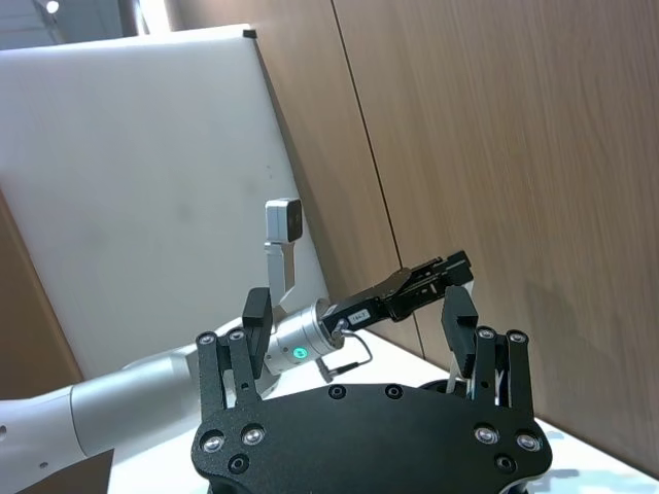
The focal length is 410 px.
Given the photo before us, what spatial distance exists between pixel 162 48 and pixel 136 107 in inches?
5.43

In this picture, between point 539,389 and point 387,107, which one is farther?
point 387,107

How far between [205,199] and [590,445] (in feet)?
2.666

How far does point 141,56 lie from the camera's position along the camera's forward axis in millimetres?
839

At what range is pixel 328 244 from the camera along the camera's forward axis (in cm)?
91.0

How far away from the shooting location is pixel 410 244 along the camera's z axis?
59.8 centimetres

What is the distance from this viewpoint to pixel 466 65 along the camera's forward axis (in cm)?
39.7

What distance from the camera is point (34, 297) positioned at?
80.5cm

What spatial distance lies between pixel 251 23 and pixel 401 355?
772 mm

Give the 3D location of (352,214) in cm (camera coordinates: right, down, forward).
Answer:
(3.9, -5.9, 74.6)

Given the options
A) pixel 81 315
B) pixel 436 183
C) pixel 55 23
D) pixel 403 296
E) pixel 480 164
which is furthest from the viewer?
pixel 55 23

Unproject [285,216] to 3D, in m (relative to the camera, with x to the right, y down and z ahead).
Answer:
(-0.043, -0.029, 0.384)

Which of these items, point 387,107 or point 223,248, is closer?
point 387,107

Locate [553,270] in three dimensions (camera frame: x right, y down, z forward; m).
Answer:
(0.212, 0.022, 0.385)

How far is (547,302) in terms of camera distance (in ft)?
1.323

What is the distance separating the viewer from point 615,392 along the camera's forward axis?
14.41 inches

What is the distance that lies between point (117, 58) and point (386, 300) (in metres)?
0.797

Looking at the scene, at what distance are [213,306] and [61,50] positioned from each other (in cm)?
60.3

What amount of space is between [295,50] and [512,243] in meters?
0.546

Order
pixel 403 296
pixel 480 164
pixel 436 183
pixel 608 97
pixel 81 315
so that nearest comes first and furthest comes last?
pixel 608 97 → pixel 403 296 → pixel 480 164 → pixel 436 183 → pixel 81 315

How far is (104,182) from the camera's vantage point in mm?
834

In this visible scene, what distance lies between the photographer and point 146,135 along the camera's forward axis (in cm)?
85.8

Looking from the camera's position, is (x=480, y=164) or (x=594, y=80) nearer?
(x=594, y=80)
